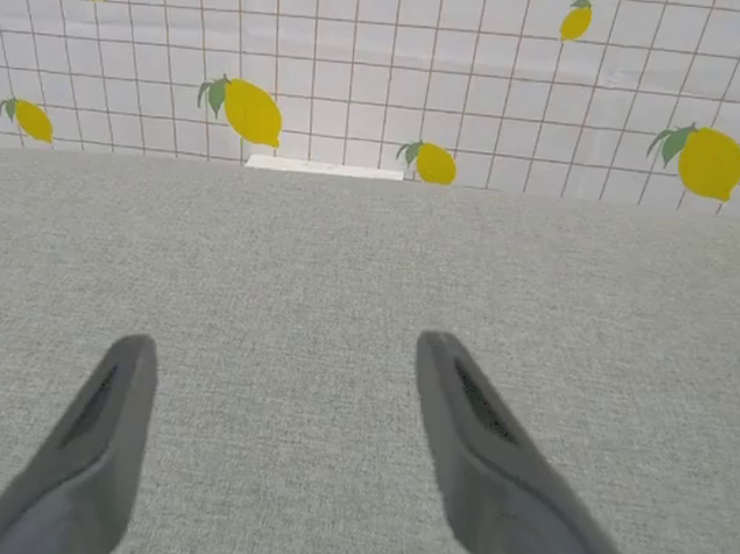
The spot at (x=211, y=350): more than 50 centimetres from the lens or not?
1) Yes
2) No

2

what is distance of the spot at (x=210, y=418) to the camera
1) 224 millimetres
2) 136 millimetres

1

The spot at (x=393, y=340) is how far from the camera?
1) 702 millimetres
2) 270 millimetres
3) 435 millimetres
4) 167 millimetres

2

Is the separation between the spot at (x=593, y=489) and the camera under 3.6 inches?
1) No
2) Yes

1

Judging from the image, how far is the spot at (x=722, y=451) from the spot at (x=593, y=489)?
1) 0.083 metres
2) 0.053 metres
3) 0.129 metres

2

